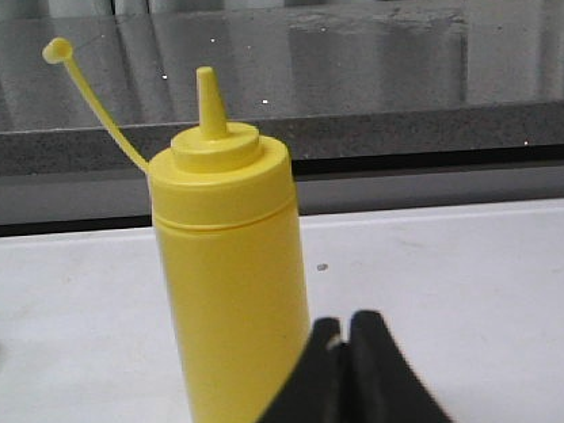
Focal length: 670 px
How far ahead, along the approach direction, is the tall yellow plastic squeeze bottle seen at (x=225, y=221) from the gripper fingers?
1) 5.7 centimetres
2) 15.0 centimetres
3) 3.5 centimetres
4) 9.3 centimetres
2)
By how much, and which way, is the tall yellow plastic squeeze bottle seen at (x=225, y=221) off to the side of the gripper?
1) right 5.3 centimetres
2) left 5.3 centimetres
2)
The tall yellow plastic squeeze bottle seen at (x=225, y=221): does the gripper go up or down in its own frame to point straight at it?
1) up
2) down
2)
